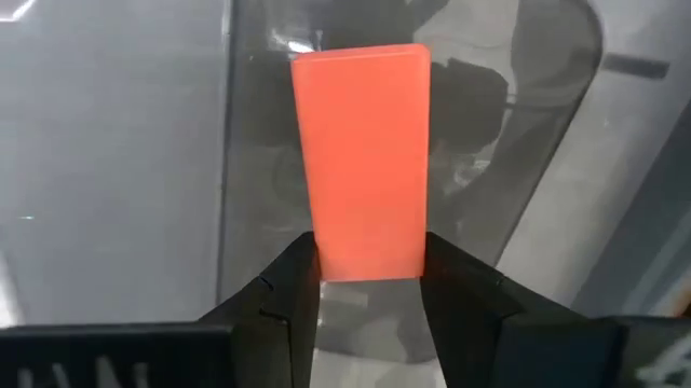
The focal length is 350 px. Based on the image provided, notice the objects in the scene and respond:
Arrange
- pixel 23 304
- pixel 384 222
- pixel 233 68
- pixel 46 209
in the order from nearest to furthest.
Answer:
1. pixel 384 222
2. pixel 233 68
3. pixel 46 209
4. pixel 23 304

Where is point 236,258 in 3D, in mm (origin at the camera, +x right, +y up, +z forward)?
(-48, -30, 160)

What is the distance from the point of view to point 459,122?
126 mm

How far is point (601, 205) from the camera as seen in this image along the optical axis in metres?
0.142

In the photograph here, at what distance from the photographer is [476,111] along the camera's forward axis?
0.124m

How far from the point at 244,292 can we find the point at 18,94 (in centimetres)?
12.6

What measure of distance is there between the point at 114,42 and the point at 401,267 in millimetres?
118

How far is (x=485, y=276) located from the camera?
0.247 feet

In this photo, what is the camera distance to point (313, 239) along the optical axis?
98 mm

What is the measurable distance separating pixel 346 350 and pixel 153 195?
12.3 centimetres

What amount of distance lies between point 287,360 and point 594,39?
130 mm

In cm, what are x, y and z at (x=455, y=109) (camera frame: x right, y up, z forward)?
(4.0, 2.9, 12.4)

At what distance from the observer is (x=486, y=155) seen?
132 mm

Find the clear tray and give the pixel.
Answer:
(518, 162)

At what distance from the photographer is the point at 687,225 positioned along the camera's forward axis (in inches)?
5.14

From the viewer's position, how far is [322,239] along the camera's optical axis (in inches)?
3.84

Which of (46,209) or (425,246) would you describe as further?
(46,209)

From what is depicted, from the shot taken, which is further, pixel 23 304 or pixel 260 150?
pixel 23 304
